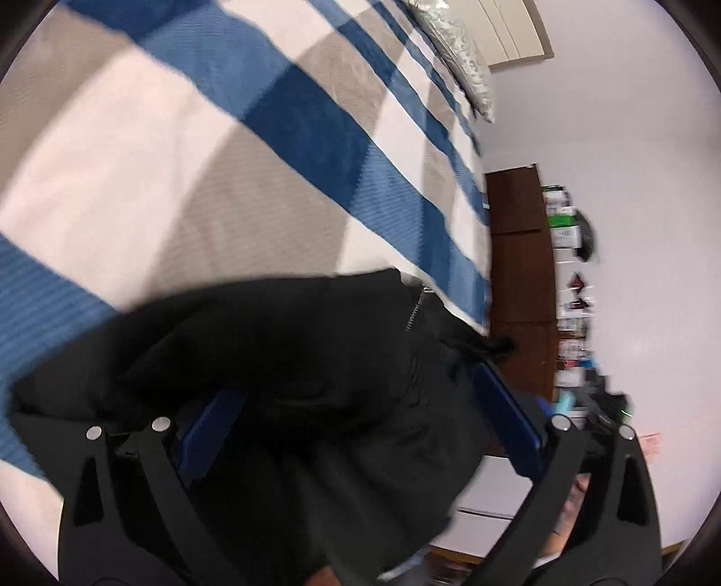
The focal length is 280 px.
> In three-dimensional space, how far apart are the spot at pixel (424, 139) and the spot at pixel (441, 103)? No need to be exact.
30 centimetres
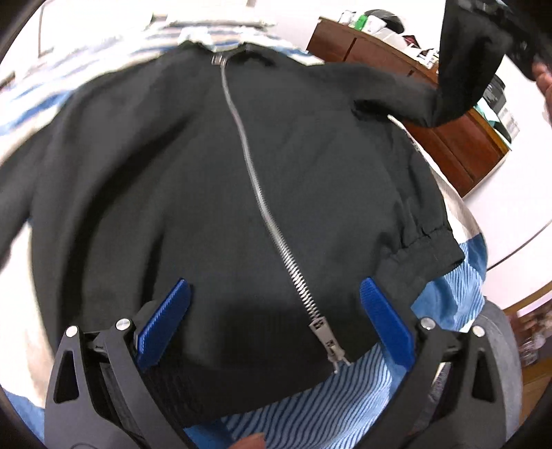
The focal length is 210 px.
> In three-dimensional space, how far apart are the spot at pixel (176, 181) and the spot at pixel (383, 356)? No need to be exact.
24 centimetres
